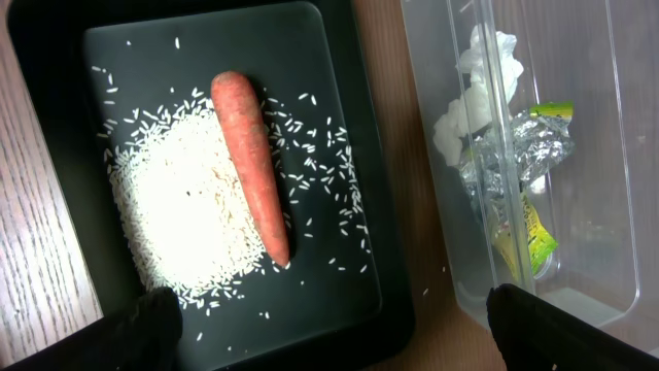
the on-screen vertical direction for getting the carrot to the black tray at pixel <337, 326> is down
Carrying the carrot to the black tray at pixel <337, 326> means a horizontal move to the right in the frame.
